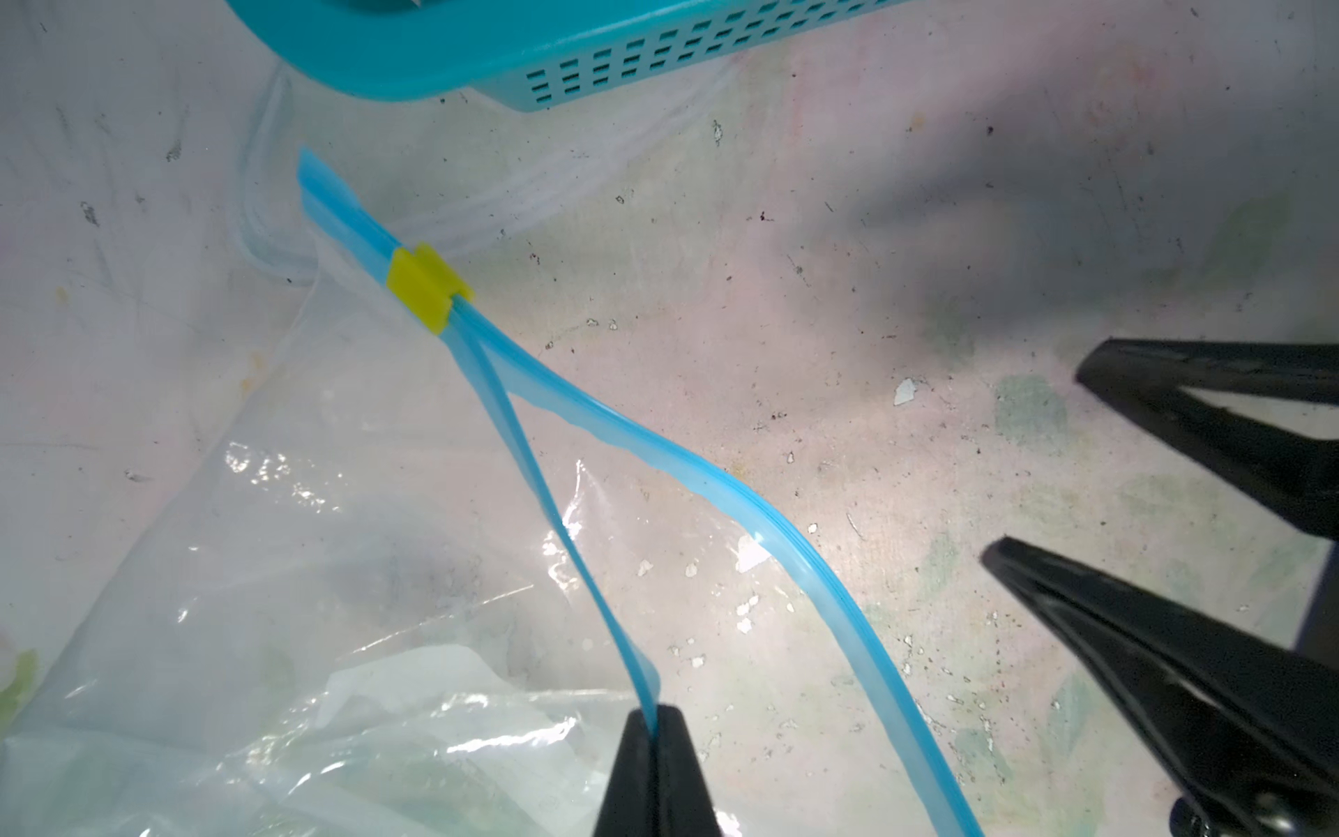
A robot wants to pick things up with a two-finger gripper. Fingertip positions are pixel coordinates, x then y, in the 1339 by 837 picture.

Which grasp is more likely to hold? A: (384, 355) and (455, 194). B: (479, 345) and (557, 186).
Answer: A

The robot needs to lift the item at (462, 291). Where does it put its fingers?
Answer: [[405, 325], [472, 250]]

